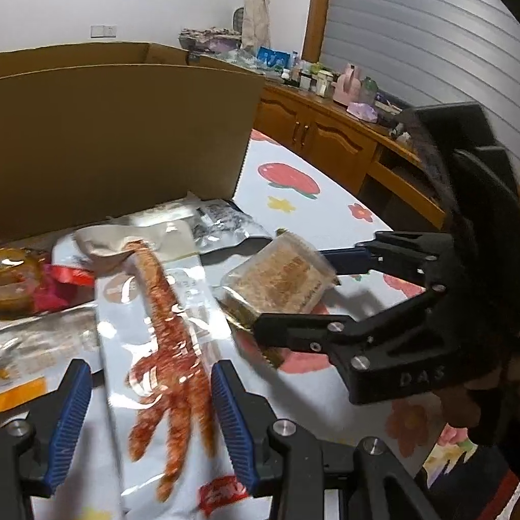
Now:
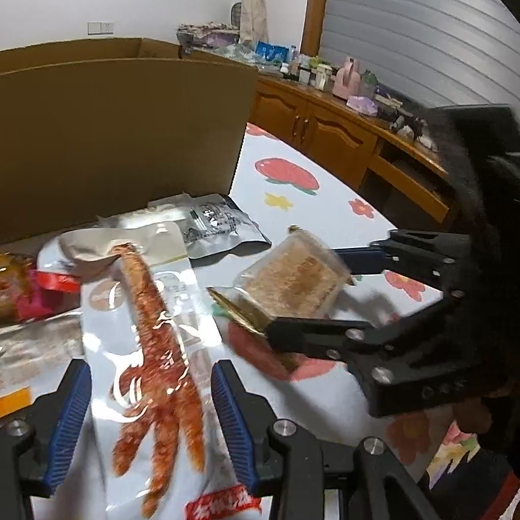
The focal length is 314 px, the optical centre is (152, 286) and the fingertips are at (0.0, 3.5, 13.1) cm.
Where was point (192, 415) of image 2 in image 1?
[204, 402]
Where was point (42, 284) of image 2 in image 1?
[56, 278]
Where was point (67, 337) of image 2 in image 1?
[83, 328]
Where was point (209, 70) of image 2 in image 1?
[216, 77]
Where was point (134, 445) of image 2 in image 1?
[149, 431]
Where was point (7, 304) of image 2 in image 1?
[23, 296]
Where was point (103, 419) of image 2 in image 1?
[118, 407]
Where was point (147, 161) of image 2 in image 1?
[156, 162]
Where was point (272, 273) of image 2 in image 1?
[259, 273]
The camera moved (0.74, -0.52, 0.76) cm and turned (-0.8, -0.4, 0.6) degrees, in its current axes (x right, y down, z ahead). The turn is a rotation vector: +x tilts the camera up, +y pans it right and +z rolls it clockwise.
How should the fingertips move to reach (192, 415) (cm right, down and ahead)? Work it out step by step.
In image 1: (204, 402)
Lens distortion: too large to triangulate
Depth by eye: about 12.3 cm
Right of the camera: about 1.7 cm
Down from the camera: about 5.4 cm
Offset = (right, down, depth) - fingertips = (1.7, 5.4, 12.3) - (0.0, 3.5, 13.1) = (1.7, 1.9, -0.8) cm
Is that point where the fingertips would close? maybe
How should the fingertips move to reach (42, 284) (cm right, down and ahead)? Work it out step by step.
In image 1: (56, 278)
Lens distortion: too large to triangulate
Depth by eye: about 15.2 cm
Right of the camera: about -5.6 cm
Down from the camera: about -0.1 cm
Offset = (right, down, depth) - fingertips = (-5.6, -0.1, 15.2) - (0.0, 3.5, 13.1) = (-5.6, -3.6, 2.1) cm
Is that point where the fingertips would close? no
